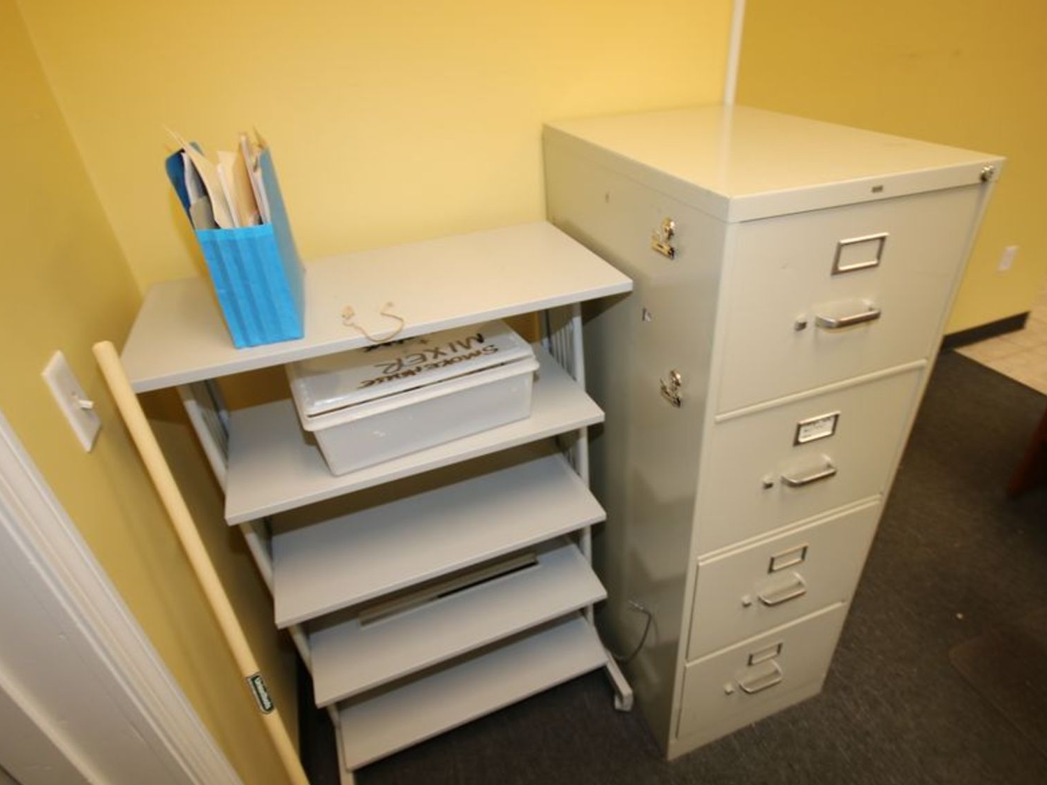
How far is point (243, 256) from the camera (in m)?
0.83
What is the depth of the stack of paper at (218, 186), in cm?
77.9
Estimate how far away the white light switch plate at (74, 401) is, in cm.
73.2
